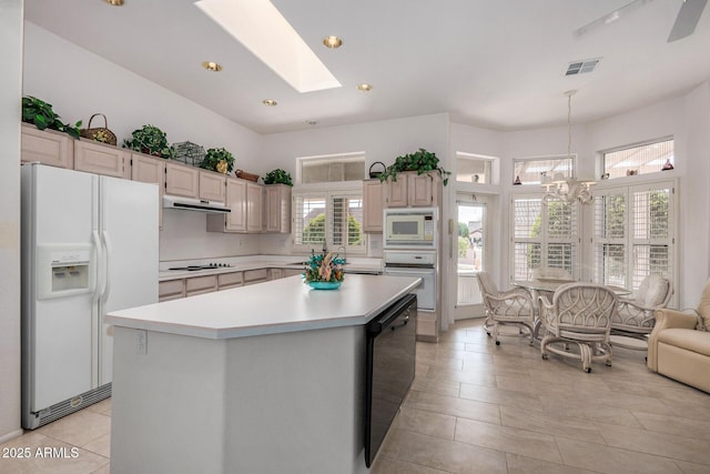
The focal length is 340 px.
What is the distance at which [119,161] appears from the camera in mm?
3332

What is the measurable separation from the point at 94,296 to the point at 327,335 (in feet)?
7.00

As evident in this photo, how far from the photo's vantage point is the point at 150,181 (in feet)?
12.0

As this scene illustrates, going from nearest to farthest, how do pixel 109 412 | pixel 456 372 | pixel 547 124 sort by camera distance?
1. pixel 109 412
2. pixel 456 372
3. pixel 547 124

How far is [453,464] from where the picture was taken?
2072mm

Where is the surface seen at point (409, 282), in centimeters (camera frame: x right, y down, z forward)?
(47, 39, 297)

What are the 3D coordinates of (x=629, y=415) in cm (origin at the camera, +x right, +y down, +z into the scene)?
(212, 138, 265)

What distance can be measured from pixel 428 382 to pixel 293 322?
2177 mm

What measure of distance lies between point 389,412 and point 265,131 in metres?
5.14

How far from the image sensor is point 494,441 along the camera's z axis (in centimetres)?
231

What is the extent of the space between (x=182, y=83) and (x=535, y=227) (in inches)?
219

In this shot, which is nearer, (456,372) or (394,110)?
(456,372)

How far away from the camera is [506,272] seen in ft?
18.9

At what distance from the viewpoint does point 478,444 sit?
7.47ft

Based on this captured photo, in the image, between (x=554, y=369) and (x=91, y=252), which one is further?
(x=554, y=369)

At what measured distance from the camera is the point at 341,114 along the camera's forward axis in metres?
5.15

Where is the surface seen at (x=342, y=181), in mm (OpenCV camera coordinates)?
(-213, -925, 5730)

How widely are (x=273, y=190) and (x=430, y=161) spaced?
8.55 ft

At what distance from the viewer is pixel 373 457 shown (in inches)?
71.9

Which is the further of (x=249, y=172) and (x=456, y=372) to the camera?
(x=249, y=172)

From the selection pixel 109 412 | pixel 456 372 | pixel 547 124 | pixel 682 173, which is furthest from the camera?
pixel 547 124

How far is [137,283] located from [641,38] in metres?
5.03

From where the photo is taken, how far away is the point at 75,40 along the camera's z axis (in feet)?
10.7
